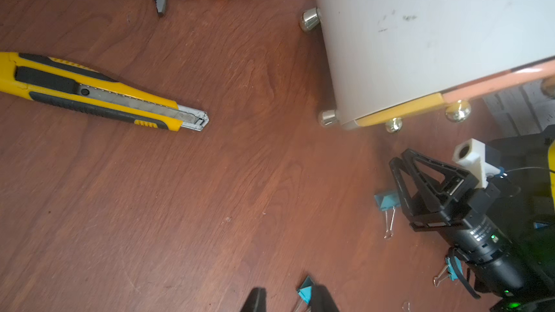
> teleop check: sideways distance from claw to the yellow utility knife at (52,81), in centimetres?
left 19.1 centimetres
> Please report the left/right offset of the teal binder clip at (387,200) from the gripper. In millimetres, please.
right 165 millimetres
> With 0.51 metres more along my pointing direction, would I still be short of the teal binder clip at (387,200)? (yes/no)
no
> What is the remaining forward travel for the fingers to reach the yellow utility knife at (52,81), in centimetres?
12.3 centimetres
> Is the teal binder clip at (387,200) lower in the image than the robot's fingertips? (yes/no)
no
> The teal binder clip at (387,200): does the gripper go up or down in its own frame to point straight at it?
down
